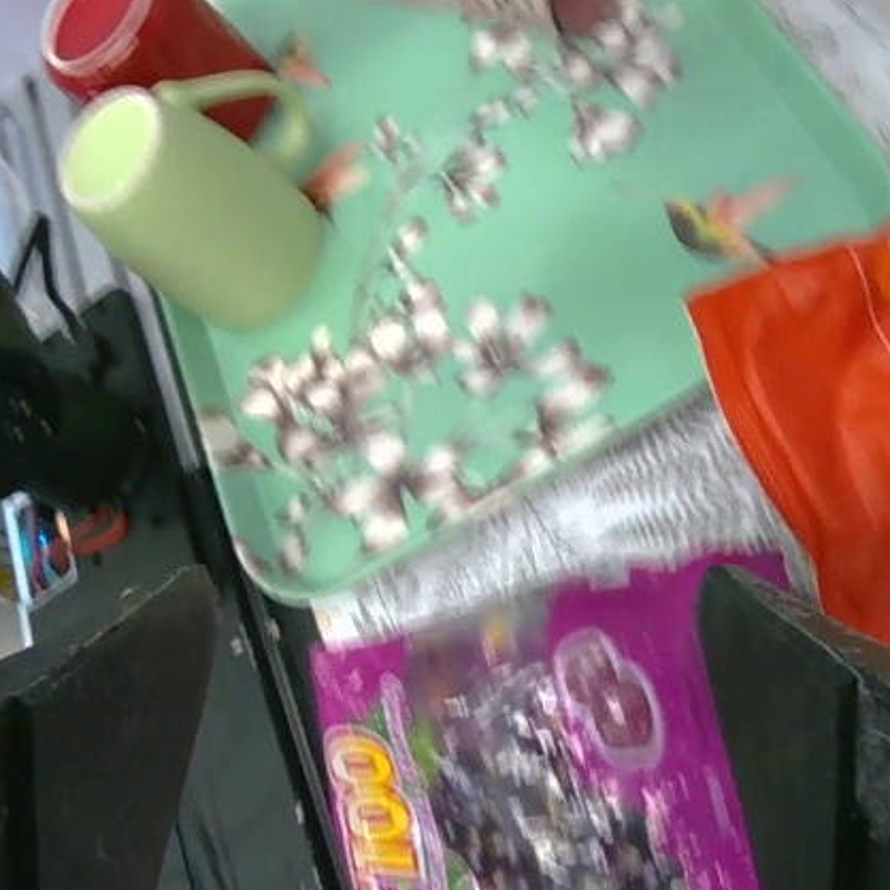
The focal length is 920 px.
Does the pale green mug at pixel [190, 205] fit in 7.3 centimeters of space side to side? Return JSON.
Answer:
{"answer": false}
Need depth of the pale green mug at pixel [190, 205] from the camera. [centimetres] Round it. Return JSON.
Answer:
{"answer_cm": 40}
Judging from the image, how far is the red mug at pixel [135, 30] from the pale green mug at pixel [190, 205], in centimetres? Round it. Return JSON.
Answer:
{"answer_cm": 11}
